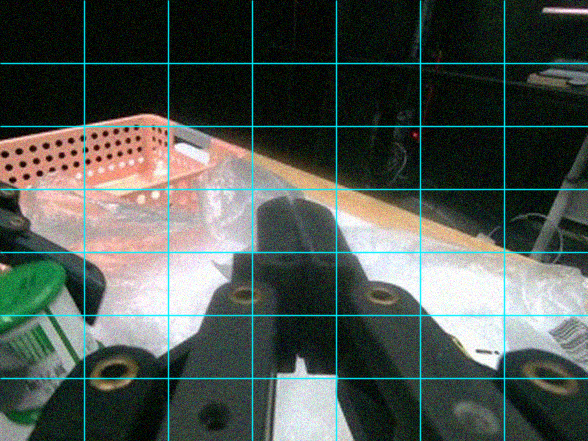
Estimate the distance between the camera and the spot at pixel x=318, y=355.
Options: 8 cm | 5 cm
8 cm
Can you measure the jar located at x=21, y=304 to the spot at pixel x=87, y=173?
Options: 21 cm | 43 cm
43 cm
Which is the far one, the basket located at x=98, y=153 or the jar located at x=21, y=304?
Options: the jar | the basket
the basket
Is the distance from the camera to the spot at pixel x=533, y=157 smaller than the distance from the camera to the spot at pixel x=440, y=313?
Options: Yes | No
No
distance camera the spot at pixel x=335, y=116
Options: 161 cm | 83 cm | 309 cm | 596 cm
161 cm
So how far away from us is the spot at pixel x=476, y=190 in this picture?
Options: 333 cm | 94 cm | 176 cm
176 cm
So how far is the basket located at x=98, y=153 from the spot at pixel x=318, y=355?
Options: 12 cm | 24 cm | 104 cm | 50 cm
50 cm
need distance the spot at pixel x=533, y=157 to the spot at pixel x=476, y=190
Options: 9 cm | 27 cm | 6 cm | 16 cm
27 cm
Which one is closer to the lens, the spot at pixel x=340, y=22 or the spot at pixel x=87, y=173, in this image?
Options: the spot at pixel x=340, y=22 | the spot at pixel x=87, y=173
the spot at pixel x=87, y=173
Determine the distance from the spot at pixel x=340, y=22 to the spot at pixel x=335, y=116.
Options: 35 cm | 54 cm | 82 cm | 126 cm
35 cm
